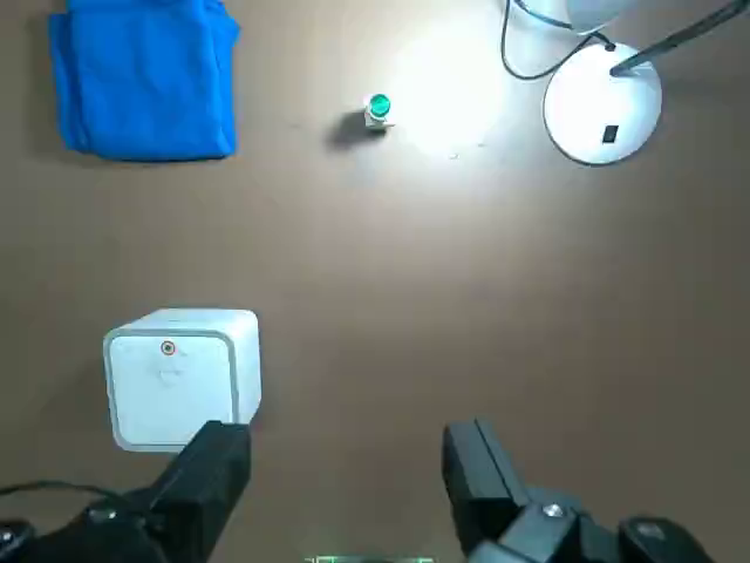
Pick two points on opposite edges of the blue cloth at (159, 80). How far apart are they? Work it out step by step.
True size ~ 20.7 cm
Edge pixels: (55, 80), (231, 80)
Size in the image = 231 - 55 = 176 px
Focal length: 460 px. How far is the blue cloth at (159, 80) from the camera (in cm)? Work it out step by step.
Depth = focal length * true size / size in the image = 460 * 20.7 / 176 = 54.1 cm
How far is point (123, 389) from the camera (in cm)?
50.2
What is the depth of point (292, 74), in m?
0.549
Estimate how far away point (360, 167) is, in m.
0.570
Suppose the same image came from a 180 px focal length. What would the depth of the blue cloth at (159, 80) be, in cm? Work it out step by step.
Depth = focal length * true size / size in the image = 180 * 20.7 / 176 = 21.2 cm
